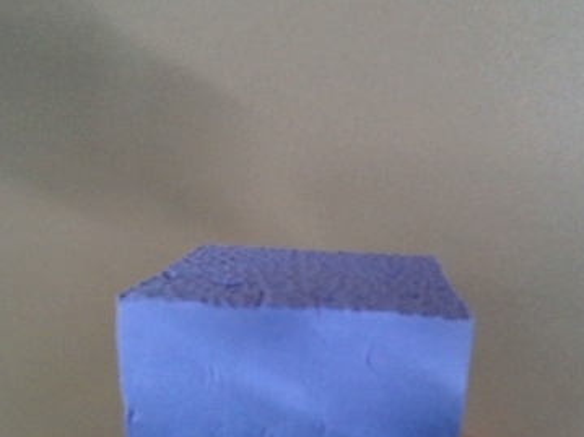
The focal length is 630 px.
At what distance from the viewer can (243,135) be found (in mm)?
309

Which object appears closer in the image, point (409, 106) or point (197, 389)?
point (197, 389)

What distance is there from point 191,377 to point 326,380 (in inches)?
0.89

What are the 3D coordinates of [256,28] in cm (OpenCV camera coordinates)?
(-1.6, -8.6, 29.1)

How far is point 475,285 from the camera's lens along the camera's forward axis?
1.062 ft

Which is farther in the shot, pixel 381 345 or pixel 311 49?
pixel 311 49

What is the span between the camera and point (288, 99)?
300 millimetres

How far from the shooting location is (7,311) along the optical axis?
35.7cm

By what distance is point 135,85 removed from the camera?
1.003 feet

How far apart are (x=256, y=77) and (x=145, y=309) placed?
0.21 m

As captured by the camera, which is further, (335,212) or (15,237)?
(15,237)

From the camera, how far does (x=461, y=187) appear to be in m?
0.31

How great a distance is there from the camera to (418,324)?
0.10 metres

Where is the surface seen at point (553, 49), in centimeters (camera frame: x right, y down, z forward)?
(11.9, -7.7, 28.0)

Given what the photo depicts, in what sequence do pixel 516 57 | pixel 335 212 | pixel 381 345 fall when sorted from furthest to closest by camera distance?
pixel 335 212, pixel 516 57, pixel 381 345

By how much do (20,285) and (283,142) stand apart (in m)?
0.17

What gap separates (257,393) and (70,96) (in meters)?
0.24

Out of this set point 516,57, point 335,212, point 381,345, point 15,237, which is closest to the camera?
point 381,345

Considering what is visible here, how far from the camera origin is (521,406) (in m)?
0.35

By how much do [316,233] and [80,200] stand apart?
121mm

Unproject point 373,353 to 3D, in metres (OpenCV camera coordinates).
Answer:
(0.013, 0.022, 0.101)

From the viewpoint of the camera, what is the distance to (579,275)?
1.036 ft

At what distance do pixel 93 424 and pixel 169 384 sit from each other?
30.4 centimetres
